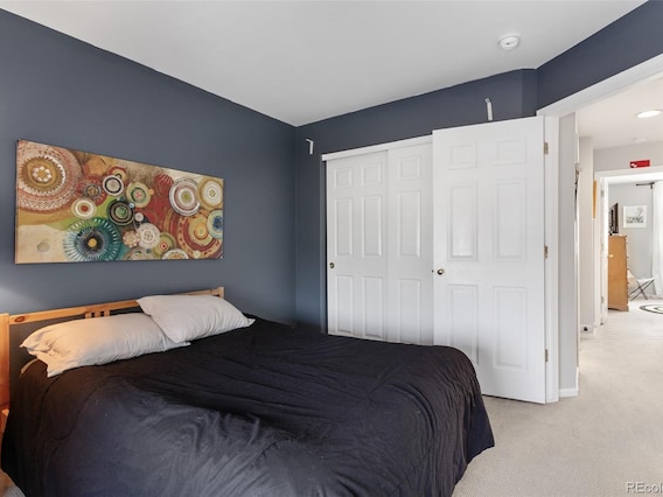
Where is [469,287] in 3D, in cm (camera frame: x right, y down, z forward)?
(111, 31, 292)

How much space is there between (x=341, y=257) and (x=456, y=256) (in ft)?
4.10

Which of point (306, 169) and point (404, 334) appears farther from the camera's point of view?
point (306, 169)

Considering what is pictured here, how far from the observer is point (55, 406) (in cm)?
157

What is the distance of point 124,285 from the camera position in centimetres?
251

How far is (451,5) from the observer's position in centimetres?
202

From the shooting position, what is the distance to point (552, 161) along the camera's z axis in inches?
105

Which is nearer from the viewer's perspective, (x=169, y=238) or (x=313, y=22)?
(x=313, y=22)

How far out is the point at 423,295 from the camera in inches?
130

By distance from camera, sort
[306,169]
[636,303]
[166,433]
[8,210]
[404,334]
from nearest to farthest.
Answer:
1. [166,433]
2. [8,210]
3. [404,334]
4. [306,169]
5. [636,303]

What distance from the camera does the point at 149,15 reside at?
2.07 m

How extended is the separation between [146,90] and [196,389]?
2.21m

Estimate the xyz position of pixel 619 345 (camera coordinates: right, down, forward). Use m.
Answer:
(3.32, 1.13, 4.21)

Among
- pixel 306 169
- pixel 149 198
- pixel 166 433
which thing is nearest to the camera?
pixel 166 433

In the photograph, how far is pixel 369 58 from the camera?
8.52 feet

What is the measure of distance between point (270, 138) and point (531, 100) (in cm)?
236

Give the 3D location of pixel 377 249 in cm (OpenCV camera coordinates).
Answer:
(45, 1, 356)

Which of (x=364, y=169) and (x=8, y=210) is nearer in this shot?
(x=8, y=210)

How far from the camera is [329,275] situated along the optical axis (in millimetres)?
3885

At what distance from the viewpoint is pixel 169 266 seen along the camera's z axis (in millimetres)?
2791

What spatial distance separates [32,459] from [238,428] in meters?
1.18

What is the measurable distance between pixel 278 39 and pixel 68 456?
8.08 feet

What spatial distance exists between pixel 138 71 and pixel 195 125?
54cm
